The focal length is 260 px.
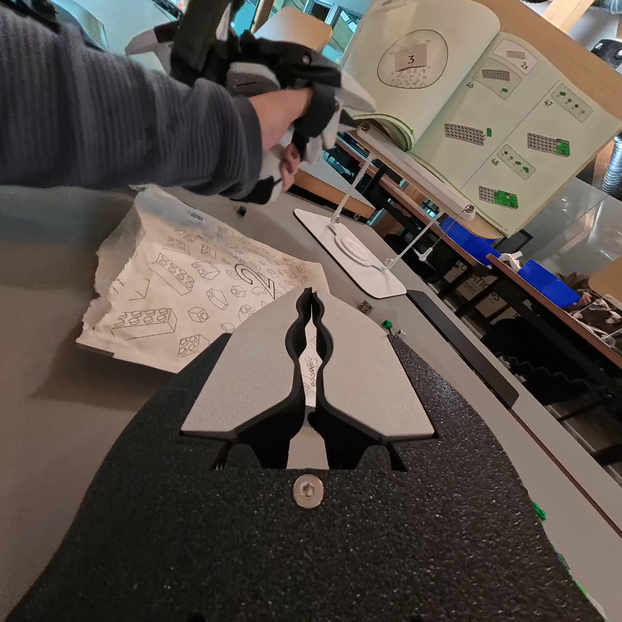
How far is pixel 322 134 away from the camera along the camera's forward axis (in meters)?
0.242

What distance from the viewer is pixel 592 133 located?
1.096ft

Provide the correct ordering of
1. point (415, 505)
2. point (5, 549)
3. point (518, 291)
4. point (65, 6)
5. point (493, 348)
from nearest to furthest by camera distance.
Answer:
point (415, 505)
point (5, 549)
point (65, 6)
point (518, 291)
point (493, 348)

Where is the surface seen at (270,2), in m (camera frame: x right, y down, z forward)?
(-0.638, -4.923, 4.164)

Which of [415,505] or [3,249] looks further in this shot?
[3,249]

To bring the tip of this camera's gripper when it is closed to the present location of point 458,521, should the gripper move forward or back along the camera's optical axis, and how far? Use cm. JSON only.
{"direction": "back", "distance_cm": 9.7}

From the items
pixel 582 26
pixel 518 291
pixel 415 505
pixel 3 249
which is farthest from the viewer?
pixel 582 26

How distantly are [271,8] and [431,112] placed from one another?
635.1 centimetres

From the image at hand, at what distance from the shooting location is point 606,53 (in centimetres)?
255.1

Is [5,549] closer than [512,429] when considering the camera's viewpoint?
Yes

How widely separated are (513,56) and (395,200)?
186.2 centimetres

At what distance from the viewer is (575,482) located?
344 millimetres

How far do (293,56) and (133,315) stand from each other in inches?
8.85

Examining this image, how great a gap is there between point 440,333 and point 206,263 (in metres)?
0.419

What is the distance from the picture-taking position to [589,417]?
2853 millimetres

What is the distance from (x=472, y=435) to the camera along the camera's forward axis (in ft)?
0.206

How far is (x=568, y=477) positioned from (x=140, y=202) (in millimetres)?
569

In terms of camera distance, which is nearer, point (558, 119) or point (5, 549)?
point (5, 549)

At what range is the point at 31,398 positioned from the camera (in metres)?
0.112

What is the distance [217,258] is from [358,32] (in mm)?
440

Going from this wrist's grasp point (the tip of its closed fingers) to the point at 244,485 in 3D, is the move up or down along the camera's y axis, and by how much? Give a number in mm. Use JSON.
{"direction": "down", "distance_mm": 43}

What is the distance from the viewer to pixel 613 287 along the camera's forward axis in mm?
1157

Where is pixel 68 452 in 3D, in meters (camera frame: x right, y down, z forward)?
(-0.099, 0.057, 0.106)

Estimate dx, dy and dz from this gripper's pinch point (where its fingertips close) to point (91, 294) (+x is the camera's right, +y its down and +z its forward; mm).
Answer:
(-133, 0, 15)

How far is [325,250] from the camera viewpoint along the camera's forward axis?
16.67 inches

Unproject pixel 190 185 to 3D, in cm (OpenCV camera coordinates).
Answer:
(-9.2, -9.5, 19.9)

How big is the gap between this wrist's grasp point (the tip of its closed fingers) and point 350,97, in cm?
21.5
